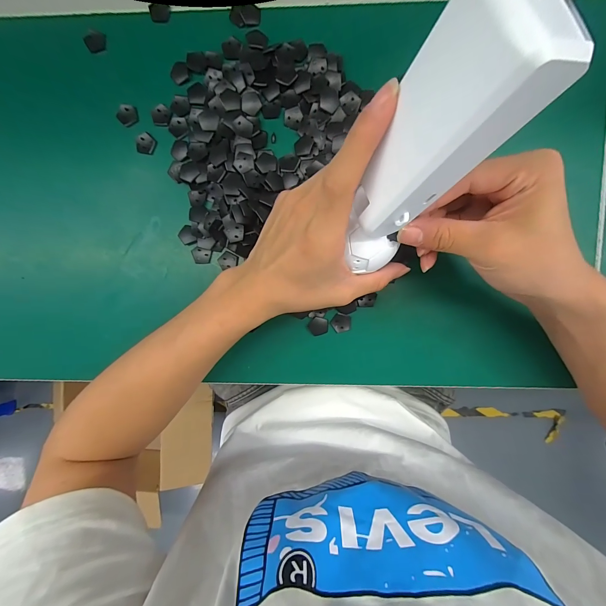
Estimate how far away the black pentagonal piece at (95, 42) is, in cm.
26.7
